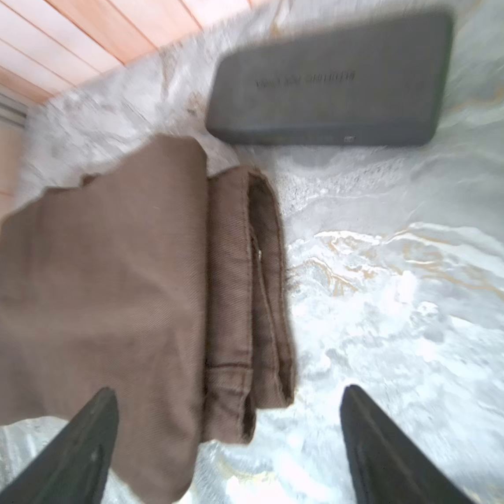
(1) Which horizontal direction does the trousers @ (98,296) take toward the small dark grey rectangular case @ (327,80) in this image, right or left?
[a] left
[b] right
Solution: b
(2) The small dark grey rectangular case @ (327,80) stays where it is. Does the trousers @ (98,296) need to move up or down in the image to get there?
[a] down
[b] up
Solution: b
